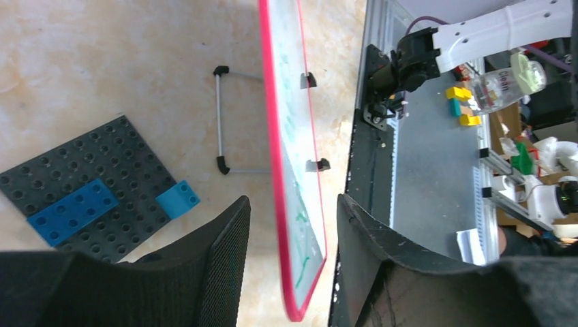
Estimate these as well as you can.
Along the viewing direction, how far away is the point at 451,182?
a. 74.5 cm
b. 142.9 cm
a
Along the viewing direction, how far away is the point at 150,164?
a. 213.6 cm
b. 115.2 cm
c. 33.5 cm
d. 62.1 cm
c
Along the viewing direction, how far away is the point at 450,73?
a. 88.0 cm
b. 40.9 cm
a
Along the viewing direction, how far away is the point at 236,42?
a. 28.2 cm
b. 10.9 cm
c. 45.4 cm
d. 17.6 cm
c
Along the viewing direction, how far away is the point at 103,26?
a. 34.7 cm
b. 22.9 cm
a
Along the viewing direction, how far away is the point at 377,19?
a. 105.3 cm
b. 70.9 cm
b
